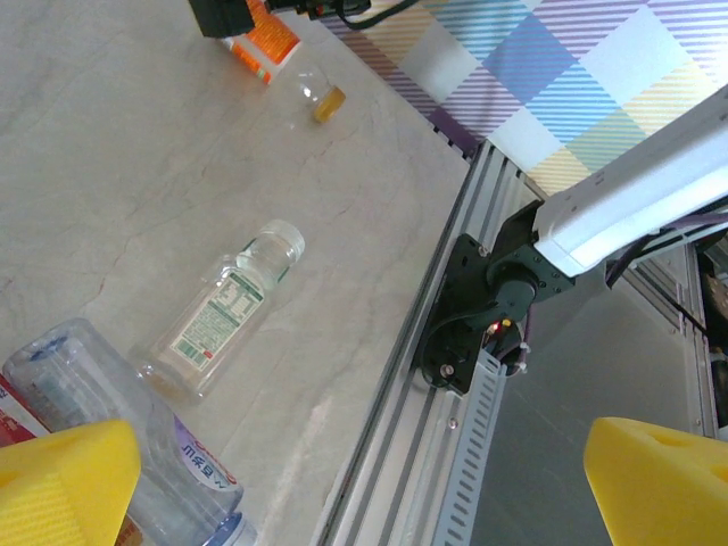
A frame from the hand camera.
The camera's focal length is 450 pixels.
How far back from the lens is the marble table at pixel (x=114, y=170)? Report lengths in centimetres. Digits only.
36
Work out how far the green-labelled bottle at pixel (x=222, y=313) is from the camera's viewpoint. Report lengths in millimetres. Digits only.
305
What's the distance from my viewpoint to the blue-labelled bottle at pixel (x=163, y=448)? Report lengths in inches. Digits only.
11
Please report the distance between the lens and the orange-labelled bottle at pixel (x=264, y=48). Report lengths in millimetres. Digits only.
449
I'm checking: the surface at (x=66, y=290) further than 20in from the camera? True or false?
False
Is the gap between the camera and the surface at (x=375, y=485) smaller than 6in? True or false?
False
